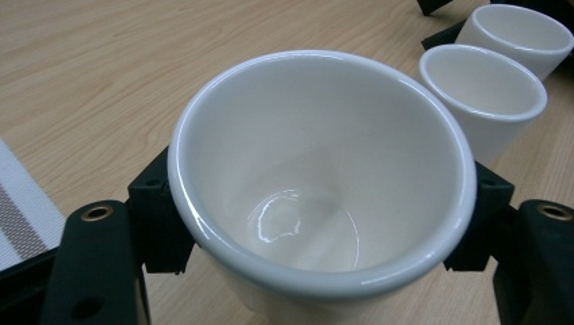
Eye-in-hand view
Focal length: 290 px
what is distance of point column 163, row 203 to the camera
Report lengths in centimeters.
7.1 cm

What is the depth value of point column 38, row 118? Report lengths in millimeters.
215 mm

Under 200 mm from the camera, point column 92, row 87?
No

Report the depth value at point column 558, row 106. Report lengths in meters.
0.256 m

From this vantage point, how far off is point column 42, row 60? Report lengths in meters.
0.256 m

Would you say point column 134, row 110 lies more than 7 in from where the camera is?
Yes

